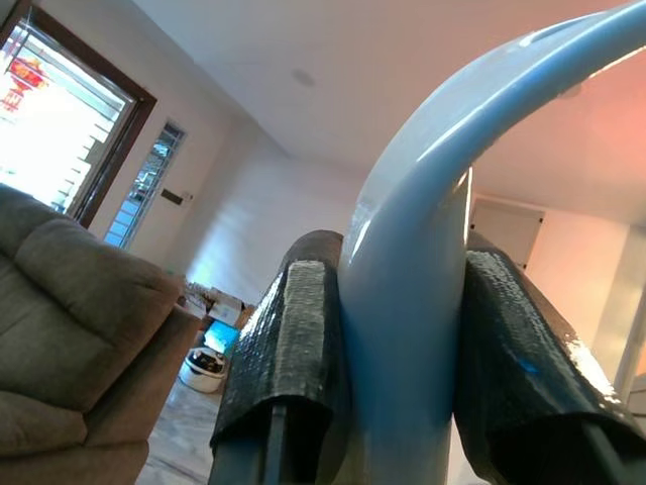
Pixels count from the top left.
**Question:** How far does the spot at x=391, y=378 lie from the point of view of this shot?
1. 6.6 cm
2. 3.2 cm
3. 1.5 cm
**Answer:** 1. 6.6 cm

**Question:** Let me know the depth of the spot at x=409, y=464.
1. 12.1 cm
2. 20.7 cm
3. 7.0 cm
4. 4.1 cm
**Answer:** 3. 7.0 cm

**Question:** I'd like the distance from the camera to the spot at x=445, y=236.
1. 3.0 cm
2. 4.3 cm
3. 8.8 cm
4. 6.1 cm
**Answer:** 4. 6.1 cm

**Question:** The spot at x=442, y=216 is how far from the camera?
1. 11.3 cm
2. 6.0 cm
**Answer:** 2. 6.0 cm

